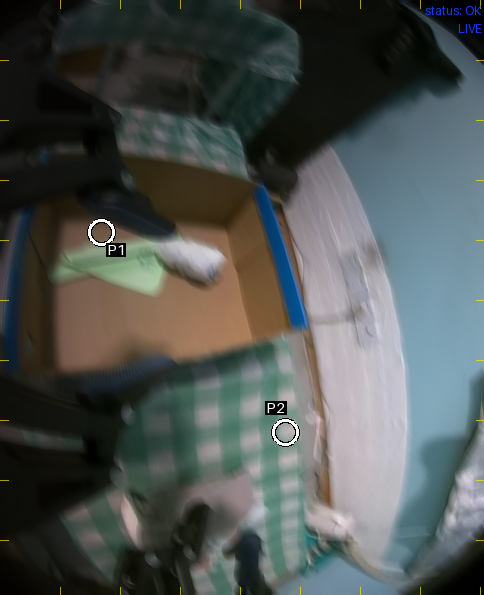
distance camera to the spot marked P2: 13 inches
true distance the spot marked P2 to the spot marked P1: 16 inches
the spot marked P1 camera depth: 11 inches
